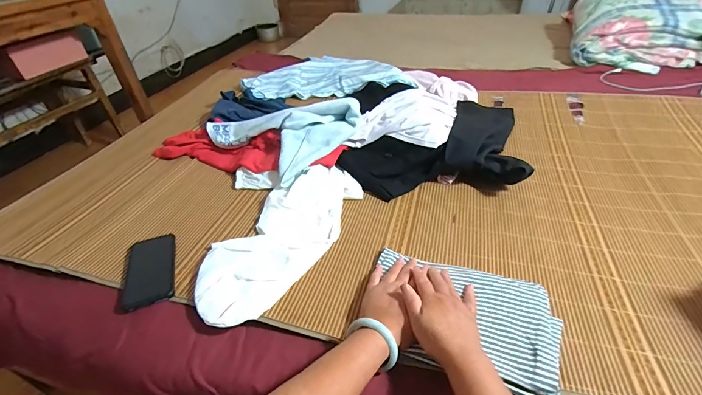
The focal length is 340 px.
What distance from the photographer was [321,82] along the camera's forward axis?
48.13 inches

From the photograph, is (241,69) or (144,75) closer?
(241,69)

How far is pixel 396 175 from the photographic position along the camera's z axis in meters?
0.798

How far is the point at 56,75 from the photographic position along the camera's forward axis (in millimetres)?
1352

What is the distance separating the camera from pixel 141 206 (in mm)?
746

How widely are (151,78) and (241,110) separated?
5.286ft

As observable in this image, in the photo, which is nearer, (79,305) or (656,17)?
(79,305)

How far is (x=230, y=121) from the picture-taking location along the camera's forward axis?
97.0cm

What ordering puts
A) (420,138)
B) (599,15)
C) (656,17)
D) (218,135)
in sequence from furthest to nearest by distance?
(599,15), (656,17), (218,135), (420,138)

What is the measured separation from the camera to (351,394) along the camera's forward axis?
37.6 cm

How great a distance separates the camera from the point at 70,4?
45.01 inches

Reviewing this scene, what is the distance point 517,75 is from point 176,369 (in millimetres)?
1337

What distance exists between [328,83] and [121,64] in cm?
87.2

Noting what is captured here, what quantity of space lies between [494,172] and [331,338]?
1.596ft

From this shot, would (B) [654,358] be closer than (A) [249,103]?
Yes

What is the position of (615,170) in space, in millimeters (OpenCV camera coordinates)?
(637, -65, 819)

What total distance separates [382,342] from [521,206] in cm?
46.2

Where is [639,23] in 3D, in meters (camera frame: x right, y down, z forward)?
(0.973, -0.587, 1.148)

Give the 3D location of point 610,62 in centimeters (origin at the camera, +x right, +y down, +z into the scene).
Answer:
(93.3, -48.5, 122.5)

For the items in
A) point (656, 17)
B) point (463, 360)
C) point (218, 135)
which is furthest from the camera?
point (656, 17)

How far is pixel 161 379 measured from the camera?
1.592 feet

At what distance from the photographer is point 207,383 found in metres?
0.471

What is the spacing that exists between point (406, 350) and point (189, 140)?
769mm
